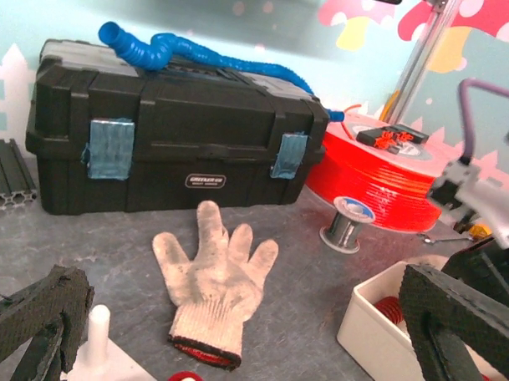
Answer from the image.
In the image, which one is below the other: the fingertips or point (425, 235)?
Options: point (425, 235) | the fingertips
the fingertips
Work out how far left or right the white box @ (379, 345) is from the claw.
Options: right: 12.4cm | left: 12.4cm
right: 12.4cm
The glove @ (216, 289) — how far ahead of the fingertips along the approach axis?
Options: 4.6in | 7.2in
7.2in
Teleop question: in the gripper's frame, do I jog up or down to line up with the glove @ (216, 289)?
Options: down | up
down
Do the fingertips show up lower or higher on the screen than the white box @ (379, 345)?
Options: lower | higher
higher
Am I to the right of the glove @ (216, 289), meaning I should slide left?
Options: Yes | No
Yes
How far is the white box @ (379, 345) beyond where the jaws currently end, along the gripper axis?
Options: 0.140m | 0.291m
0.140m
